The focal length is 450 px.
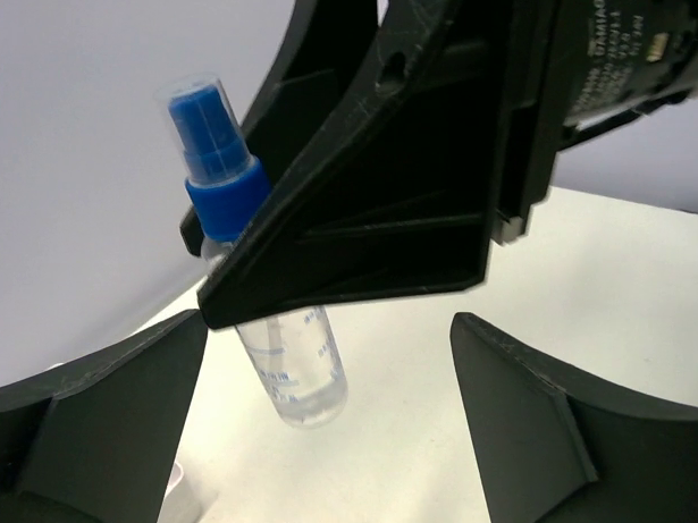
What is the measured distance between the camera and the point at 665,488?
5.6cm

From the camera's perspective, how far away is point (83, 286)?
0.574 meters

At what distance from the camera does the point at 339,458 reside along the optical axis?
0.453 meters

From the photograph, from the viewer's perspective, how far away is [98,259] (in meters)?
0.581

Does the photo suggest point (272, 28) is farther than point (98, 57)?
Yes

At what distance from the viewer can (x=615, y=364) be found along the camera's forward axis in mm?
516

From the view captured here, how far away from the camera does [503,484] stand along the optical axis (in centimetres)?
10.2

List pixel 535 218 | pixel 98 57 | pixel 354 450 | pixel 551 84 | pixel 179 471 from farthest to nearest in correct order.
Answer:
pixel 535 218
pixel 98 57
pixel 354 450
pixel 179 471
pixel 551 84

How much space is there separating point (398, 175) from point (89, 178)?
545mm

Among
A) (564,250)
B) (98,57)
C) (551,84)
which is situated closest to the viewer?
(551,84)

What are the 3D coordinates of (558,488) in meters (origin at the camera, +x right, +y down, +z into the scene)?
(0.037, 0.040, 0.076)

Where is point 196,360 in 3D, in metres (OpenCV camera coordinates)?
(-0.050, 0.032, 0.144)

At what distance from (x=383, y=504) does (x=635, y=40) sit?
0.417 metres

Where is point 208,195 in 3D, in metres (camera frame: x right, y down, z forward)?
(-0.036, -0.017, 0.114)

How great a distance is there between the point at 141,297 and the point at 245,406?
0.881 ft

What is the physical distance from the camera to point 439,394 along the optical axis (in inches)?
19.85

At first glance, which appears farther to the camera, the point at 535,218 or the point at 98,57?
the point at 535,218

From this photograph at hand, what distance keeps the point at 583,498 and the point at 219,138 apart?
105 mm

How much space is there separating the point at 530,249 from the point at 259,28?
54.9cm

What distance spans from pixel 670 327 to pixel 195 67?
714 mm

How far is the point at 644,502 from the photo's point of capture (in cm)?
5.9

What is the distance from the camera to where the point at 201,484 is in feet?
1.451

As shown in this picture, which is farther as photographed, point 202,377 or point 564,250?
point 564,250
